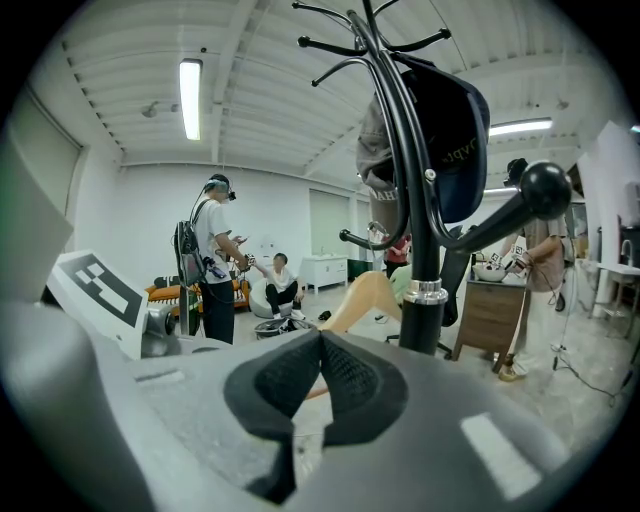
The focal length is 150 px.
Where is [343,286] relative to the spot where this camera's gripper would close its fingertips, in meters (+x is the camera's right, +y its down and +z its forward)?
(0.596, 0.762, 3.839)

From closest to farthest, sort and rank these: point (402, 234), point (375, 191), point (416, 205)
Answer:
point (416, 205)
point (402, 234)
point (375, 191)

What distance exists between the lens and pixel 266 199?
3.06 m

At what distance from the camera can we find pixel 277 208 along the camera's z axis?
3.20 meters

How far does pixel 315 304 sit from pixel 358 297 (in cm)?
273.6

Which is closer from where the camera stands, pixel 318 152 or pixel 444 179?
pixel 444 179

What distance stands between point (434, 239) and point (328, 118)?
8.783 feet

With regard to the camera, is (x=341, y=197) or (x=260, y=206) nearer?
(x=260, y=206)

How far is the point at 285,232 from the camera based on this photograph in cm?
329.9

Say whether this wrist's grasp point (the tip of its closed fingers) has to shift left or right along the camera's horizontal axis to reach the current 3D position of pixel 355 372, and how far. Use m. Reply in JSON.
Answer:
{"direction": "right", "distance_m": 0.025}

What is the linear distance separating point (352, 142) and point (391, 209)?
8.715 feet

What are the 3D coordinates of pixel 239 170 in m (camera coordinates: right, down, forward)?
(-1.730, -1.809, 2.717)

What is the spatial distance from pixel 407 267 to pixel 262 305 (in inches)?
80.95

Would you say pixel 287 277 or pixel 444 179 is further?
pixel 287 277

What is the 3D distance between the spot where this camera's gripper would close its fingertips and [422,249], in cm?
13.7

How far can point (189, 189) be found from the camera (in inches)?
88.13

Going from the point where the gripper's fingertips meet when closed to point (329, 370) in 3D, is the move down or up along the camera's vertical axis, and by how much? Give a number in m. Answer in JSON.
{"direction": "down", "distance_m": 0.026}

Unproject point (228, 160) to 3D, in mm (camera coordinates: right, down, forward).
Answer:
(-1835, -1890, 2418)

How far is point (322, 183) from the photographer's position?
3801 millimetres

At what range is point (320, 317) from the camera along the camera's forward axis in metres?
2.13

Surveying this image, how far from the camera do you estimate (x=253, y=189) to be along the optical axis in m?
2.91

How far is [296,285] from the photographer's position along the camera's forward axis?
236.9 centimetres

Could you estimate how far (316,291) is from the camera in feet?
10.87

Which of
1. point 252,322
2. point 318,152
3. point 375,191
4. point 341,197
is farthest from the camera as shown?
point 341,197

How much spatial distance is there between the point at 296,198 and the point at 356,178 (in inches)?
73.90

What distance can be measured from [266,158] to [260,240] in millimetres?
1769

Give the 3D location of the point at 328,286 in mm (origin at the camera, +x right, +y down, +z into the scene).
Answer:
(188, 805, 3914)
